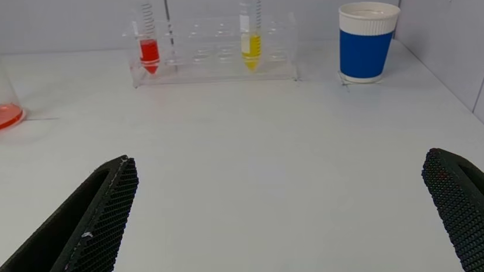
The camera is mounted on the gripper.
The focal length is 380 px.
How wide is the blue-and-white cup from the gripper's point of view in cm? -> approx. 6.3 centimetres
What's the real length of the blue-and-white cup, longest dimension in cm? -> approx. 11.1 centimetres
what depth is the blue-and-white cup at
In cm, please. -> approx. 49.0 centimetres
